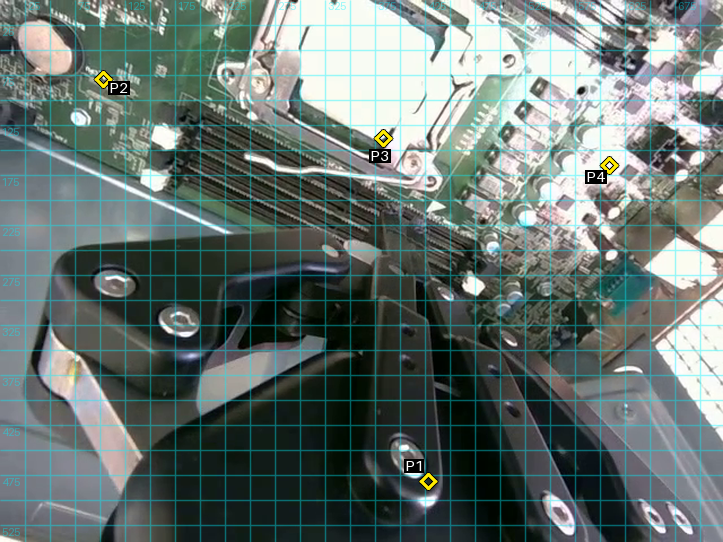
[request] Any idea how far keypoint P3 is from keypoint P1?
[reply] 14.8 centimeters
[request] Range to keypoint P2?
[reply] 18.1 centimeters
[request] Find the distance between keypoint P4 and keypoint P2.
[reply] 21.4 centimeters
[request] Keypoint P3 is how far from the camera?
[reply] 18.4 centimeters
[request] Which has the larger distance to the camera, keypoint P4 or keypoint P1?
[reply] Keypoint P4
